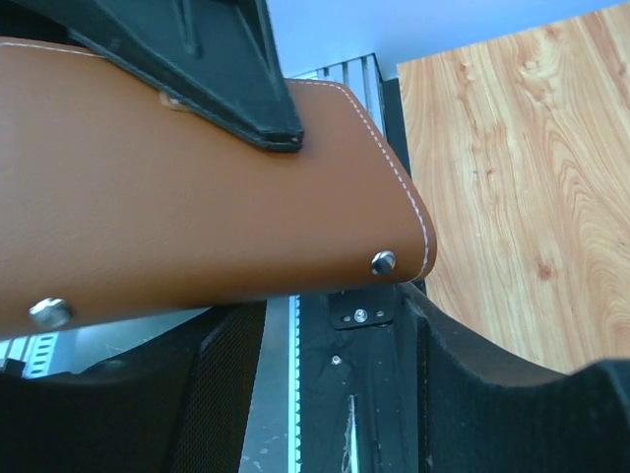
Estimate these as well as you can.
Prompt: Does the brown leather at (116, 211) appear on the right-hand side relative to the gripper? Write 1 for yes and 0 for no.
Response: 0

